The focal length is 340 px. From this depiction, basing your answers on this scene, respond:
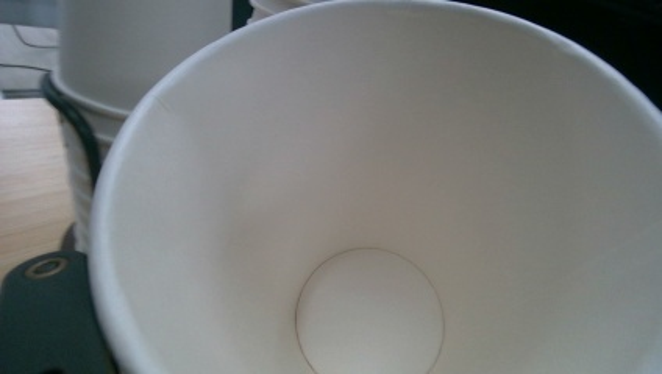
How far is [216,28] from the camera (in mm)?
164

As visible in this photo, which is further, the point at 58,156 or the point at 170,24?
the point at 58,156

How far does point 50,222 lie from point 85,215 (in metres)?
0.088

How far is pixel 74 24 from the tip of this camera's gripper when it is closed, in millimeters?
139

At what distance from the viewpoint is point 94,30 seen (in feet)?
0.457

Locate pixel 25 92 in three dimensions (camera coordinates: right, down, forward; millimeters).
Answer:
(-1273, -395, 1404)

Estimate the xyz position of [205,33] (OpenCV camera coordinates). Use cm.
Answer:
(-5.9, -7.2, 15.8)

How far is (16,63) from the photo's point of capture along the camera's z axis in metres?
1.555

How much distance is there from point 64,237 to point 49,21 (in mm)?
1688

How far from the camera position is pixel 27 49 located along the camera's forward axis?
1686mm

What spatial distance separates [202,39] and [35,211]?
0.207 metres

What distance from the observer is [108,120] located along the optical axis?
0.155 metres

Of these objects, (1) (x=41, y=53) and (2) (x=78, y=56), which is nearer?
(2) (x=78, y=56)

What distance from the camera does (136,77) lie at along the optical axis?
0.488ft

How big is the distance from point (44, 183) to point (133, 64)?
205 mm

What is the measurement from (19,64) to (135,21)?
6.609 ft

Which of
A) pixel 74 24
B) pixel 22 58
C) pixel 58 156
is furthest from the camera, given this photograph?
pixel 22 58

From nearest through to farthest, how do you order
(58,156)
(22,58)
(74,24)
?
1. (74,24)
2. (58,156)
3. (22,58)

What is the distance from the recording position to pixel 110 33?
0.459ft

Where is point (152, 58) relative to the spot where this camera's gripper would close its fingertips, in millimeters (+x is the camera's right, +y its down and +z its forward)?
(-88, -59, 36)

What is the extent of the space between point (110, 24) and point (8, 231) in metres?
0.190

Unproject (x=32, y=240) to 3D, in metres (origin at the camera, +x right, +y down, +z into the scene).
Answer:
(-0.208, 0.037, 0.233)

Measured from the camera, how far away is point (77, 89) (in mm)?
152

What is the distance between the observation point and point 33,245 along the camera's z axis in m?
0.231

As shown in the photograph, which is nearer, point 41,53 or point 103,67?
point 103,67
